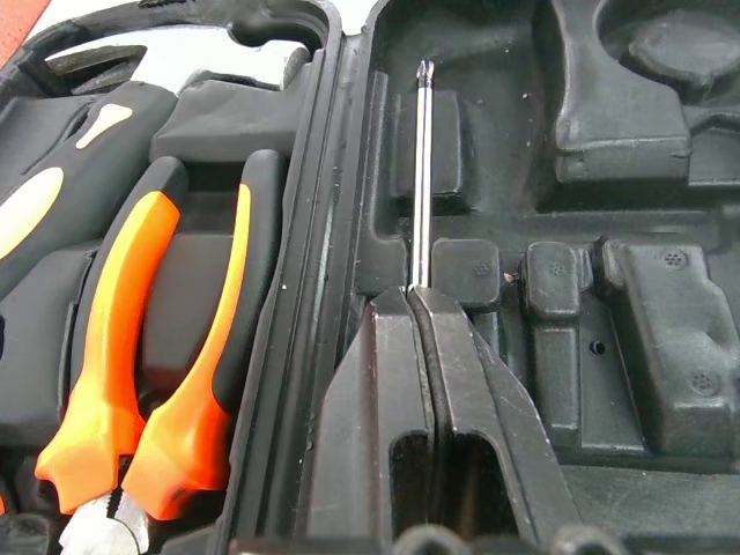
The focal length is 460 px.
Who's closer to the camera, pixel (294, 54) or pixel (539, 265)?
pixel (539, 265)
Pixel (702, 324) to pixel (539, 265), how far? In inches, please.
1.4
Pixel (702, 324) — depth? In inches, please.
3.8
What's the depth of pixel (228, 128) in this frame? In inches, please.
5.7
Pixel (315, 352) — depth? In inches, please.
4.0
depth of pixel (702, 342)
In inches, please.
3.7
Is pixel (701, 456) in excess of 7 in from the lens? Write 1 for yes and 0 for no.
0
